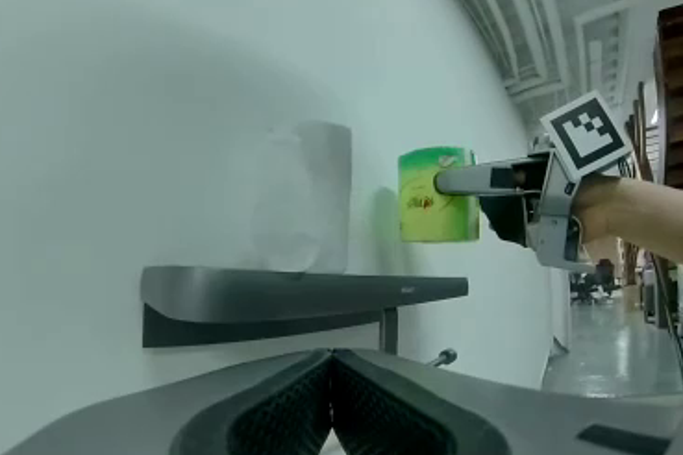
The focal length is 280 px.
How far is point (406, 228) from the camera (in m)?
0.302
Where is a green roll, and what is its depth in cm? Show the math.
Location: (434, 193)
Opposite edges: (438, 147), (438, 243)
Apparent span = 243 - 147 = 96 px
True span ~ 10.3 cm
Distance = focal length * true span / apparent span = 280 * 10.3 / 96 = 30.0 cm
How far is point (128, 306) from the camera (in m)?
0.145
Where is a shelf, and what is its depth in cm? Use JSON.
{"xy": [291, 298], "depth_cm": 11.9}
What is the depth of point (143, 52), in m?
0.169
